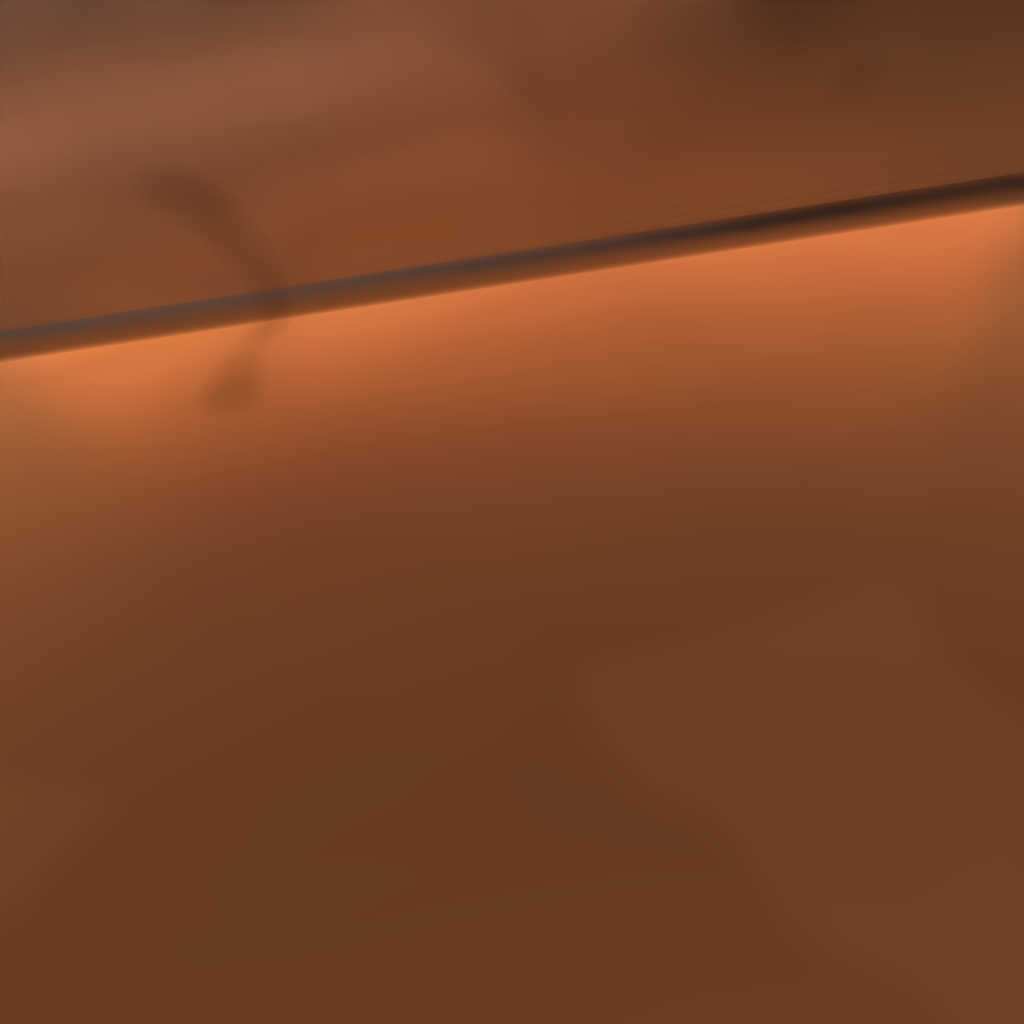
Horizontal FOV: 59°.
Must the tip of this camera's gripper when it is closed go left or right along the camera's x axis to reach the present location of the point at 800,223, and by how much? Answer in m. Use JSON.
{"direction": "right", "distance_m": 0.026}

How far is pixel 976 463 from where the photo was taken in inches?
1.40

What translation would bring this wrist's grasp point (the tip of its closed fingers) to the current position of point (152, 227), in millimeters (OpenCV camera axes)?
(-16, -18, -100)

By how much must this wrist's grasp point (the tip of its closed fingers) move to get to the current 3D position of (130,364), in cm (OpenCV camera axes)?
(-1.7, -0.9, -10.1)

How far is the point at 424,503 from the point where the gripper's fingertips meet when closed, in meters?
0.119

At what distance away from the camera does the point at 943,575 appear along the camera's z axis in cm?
3.0

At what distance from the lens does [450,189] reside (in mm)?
58

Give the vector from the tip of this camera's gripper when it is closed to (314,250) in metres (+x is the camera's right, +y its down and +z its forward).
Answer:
(-0.006, -0.017, -0.098)

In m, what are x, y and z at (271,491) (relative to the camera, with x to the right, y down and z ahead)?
(-0.011, -0.001, 0.042)

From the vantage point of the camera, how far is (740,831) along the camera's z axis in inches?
0.93

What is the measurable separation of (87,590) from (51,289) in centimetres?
3.3

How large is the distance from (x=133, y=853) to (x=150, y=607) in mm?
12

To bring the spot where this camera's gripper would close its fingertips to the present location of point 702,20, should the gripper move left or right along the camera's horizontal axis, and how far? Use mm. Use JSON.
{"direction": "right", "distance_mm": 18}

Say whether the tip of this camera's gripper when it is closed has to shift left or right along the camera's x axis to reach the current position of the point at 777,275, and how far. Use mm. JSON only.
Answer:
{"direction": "right", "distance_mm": 23}

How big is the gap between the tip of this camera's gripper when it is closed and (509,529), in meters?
0.122

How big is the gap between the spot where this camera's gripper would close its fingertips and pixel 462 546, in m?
0.122

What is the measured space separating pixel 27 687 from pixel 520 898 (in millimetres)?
20
